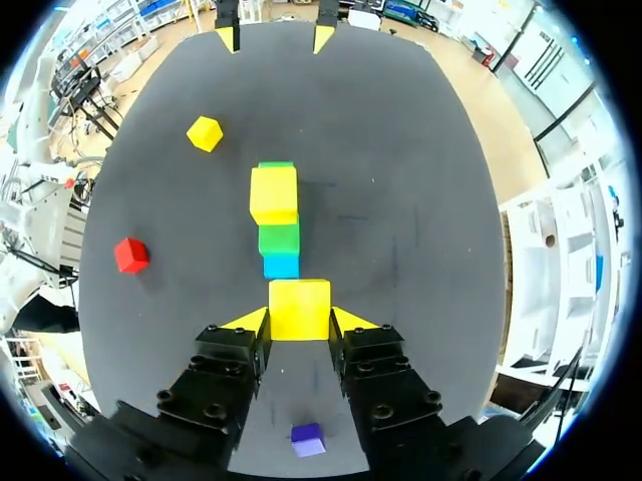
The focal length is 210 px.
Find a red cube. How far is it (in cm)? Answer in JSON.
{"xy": [132, 260], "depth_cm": 17.2}
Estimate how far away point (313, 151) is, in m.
0.239
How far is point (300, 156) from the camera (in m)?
0.237
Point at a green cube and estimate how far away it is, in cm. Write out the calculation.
Location: (277, 239)
Edge pixels: (259, 238), (299, 238)
Apparent span = 299 - 259 = 40 px
Real span ≈ 3.0 cm
Distance = focal length * real span / apparent span = 210 * 3.0 / 40 = 15.8 cm
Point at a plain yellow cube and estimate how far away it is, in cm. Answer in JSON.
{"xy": [299, 303], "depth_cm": 9.9}
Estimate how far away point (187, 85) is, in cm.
26.8
